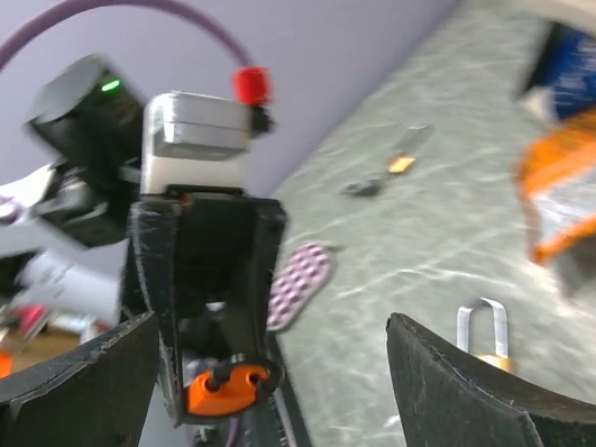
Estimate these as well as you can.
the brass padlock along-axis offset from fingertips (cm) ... 13.7
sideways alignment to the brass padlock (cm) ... 22.3 to the right
